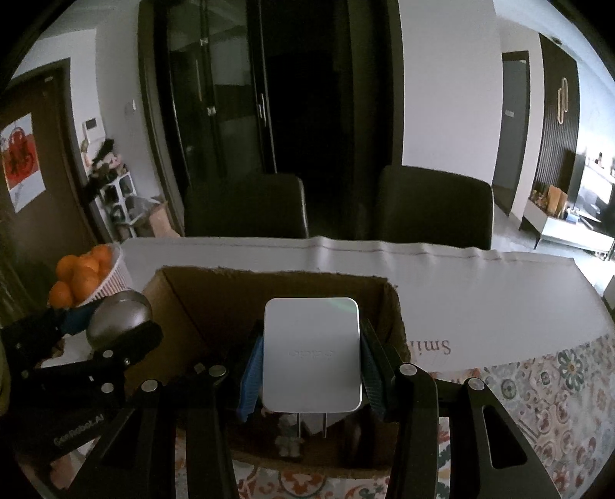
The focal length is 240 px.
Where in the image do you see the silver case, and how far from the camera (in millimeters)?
(117,321), 115 millimeters

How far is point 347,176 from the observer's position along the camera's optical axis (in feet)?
4.575

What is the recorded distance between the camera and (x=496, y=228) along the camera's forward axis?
1891 mm

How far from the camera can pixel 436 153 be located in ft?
3.384

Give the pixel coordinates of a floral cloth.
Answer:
[549, 392]

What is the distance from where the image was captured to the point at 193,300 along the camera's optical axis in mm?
239

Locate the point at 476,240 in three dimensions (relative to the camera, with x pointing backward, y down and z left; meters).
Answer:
(-0.564, -0.070, -0.481)

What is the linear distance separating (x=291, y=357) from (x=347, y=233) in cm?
159.8

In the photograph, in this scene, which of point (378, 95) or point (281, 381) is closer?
point (281, 381)

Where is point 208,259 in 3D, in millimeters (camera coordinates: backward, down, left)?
(-483, -10, 225)

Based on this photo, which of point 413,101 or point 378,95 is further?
point 378,95

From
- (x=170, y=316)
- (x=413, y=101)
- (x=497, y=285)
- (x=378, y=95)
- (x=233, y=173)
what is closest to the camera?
(x=170, y=316)

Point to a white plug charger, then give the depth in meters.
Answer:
(312,353), 0.097 meters

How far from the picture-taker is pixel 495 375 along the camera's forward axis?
0.229 meters

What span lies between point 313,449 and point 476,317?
31.3 cm

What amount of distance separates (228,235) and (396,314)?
1.716 ft

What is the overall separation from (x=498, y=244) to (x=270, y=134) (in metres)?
2.091

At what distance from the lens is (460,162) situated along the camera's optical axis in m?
1.030

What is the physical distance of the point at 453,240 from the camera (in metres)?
0.587

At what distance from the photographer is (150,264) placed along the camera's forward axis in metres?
0.487
